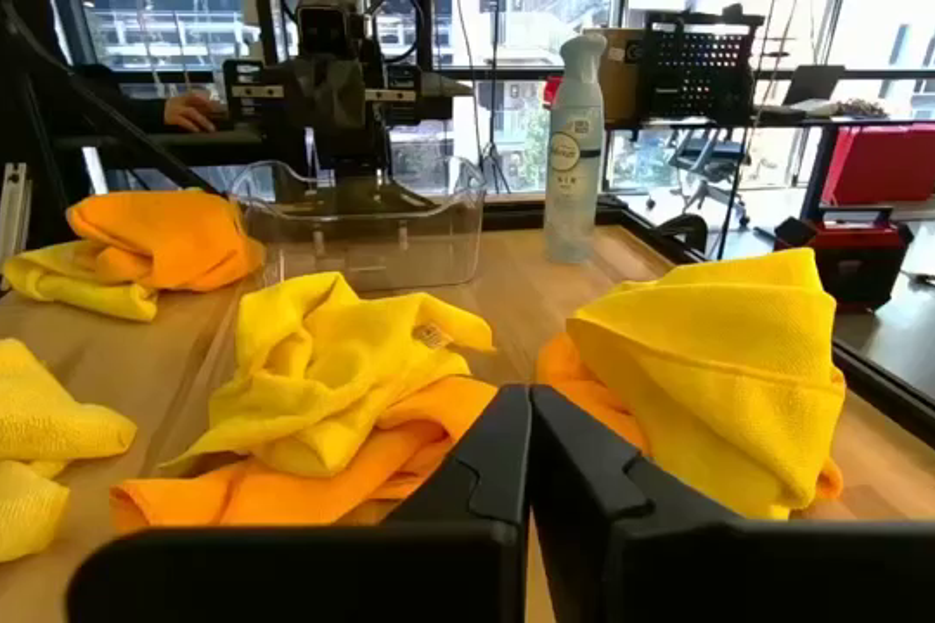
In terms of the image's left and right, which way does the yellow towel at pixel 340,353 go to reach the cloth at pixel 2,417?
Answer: left
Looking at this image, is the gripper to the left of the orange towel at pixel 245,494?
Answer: no
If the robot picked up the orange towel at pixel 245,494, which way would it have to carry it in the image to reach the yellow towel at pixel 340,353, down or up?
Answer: up
